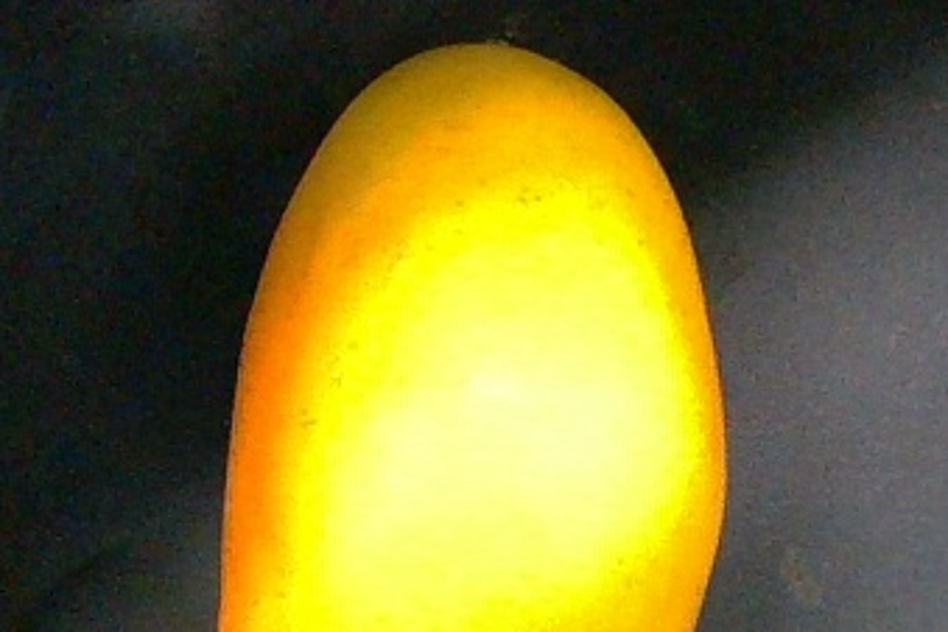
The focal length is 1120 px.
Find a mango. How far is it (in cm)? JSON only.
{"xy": [474, 549], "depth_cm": 11.2}
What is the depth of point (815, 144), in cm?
16.1
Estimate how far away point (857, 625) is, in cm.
16.1
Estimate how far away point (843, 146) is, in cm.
16.1
